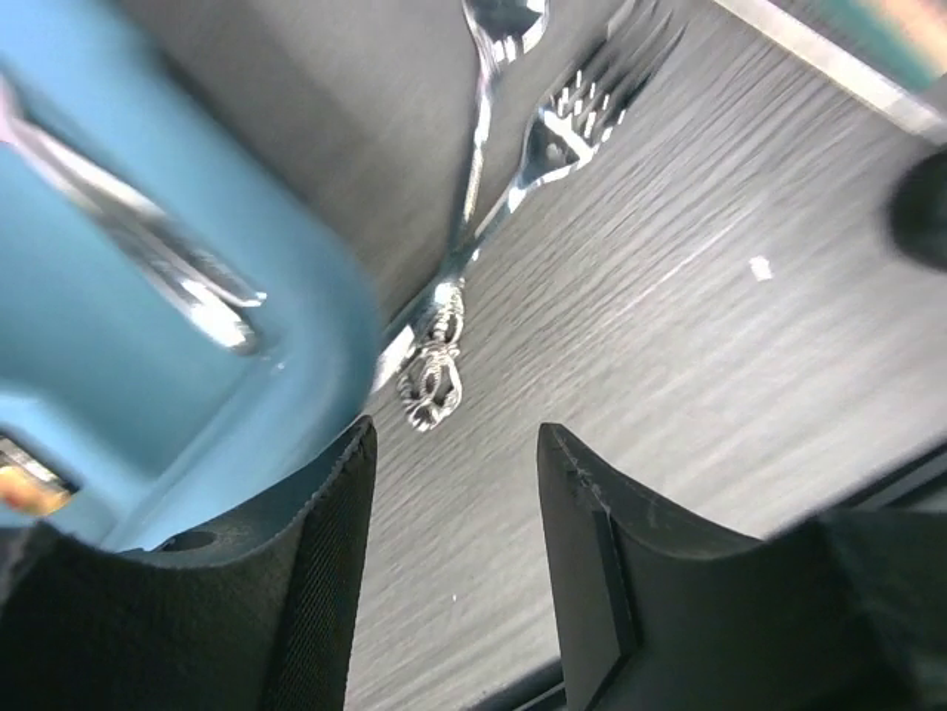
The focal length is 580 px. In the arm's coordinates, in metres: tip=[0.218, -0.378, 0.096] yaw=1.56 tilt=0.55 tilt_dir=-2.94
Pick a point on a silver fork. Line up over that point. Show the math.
Silver fork: at (580, 114)
Spot straight below the gripper: (488, 340)
Gap right in the image ≈ 0.029 m
Gap up in the image ≈ 0.079 m
Image right, in the arm's axes = (cos(yaw), sin(yaw)) = (cos(1.56), sin(1.56)) = (0.011, 1.000)
Image up, in the arm's axes = (-sin(yaw), cos(yaw)) = (-1.000, 0.011)
Move = gap right × image right + gap up × image up = 0.029 × (0.011, 1.000) + 0.079 × (-1.000, 0.011) = (-0.079, 0.030) m
Target = tip + move = (0.218, -0.378) + (-0.079, 0.030) = (0.139, -0.348) m
Length of the move = √((-0.079)² + 0.030²) = 0.085 m
Lined up before the move (within 0.02 m)? 0.085 ≥ 0.02, so no
